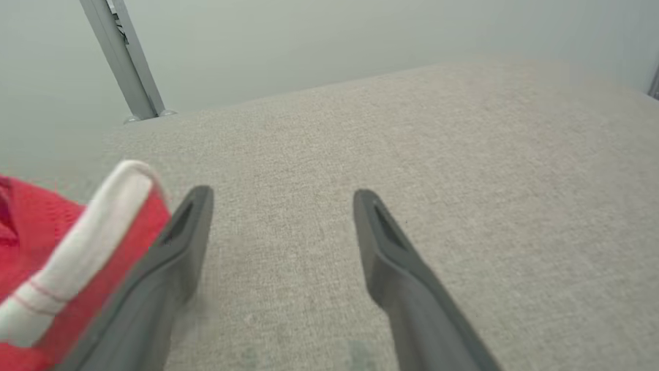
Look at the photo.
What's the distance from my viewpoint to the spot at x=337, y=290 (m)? The depth is 0.171 m.
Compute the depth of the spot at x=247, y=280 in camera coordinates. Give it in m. The spot at x=247, y=280 sits about 0.176 m away.
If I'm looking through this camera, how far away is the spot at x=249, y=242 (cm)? Its depth is about 19.4 cm.
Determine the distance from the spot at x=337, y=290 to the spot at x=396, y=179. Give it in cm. I'd say 8.9 cm.
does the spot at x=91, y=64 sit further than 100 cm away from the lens Nope
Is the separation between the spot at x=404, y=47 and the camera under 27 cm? Nope
